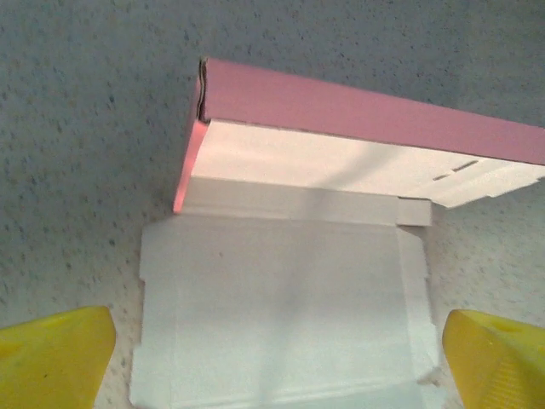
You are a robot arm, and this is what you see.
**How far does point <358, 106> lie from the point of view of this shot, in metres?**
Approx. 0.144 m

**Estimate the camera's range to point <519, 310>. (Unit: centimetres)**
Approx. 32.6 cm

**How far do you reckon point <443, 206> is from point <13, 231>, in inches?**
Approx. 13.8 in

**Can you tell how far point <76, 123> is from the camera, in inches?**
Approx. 8.9 in

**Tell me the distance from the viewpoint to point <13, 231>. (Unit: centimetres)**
Approx. 19.8 cm

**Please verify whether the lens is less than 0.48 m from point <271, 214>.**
Yes

